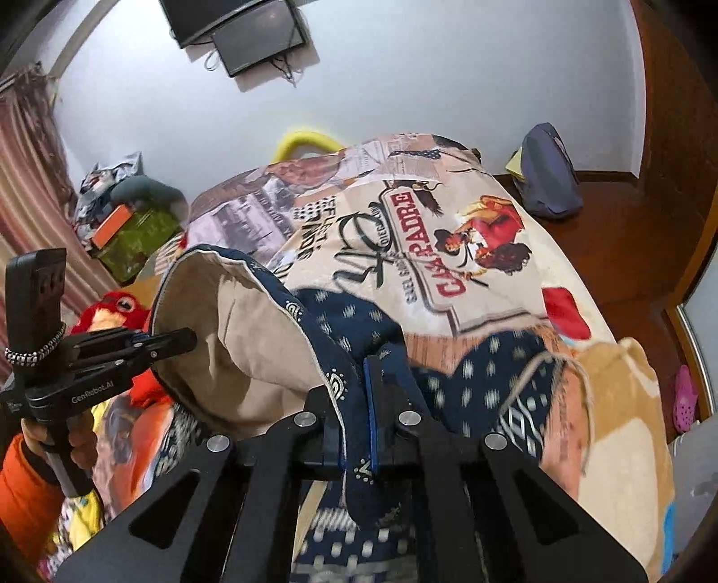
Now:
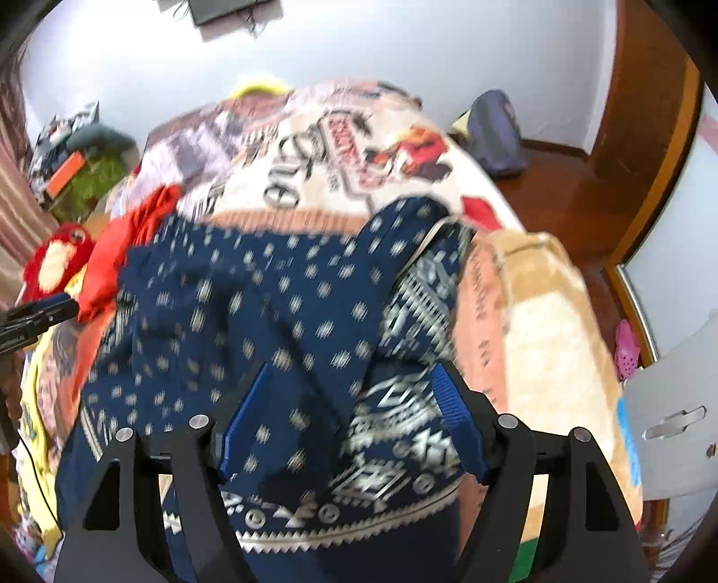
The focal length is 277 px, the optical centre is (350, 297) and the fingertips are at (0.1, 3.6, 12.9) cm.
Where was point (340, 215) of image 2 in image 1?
[420, 337]
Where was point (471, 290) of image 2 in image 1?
[556, 431]
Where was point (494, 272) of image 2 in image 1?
[580, 407]
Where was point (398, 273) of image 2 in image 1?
[490, 428]
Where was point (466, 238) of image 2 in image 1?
[558, 373]
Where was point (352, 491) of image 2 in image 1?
out of view
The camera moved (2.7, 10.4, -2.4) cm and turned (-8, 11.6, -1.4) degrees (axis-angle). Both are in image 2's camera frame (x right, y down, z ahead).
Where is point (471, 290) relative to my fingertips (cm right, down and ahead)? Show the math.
Same point in image 1: (556, 431)
Lens distortion: too large to triangulate
Estimated depth ≈ 25.1 cm
Right of the camera ≈ 11.8 cm
Down from the camera ≈ -0.7 cm
From the fingertips = (right, down, depth) - fingertips = (11.8, -0.7, 25.1) - (0.1, 3.6, 12.9) = (11.7, -4.3, 12.2) cm
Between the fingers? no
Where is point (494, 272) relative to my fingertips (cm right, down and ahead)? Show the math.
Same point in image 1: (580, 407)
Lens distortion: too large to triangulate
Estimated depth ≈ 25.5 cm
Right of the camera ≈ 14.8 cm
Down from the camera ≈ -2.5 cm
From the fingertips = (right, down, depth) - fingertips = (14.8, -2.5, 25.5) - (0.1, 3.6, 12.9) = (14.7, -6.1, 12.6) cm
Between the fingers? no
